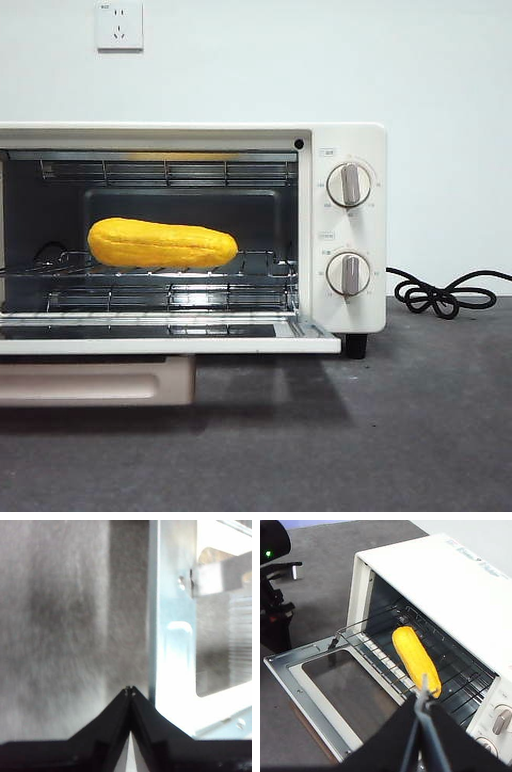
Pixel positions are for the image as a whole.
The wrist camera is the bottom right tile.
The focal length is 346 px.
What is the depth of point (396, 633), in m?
0.55
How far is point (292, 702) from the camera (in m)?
0.54
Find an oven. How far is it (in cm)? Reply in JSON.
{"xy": [493, 605], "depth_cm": 52.4}
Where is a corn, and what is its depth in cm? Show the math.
Position in the image: (416, 658)
Edges: (398, 628), (437, 697)
Apparent size = sqrt((437 - 398)^2 + (697 - 628)^2) = 79 px
Physical size ≈ 12.4 cm
Depth = focal length * physical size / apparent size = 346 * 12.4 / 79 = 54.3 cm
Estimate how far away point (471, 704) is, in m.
0.59
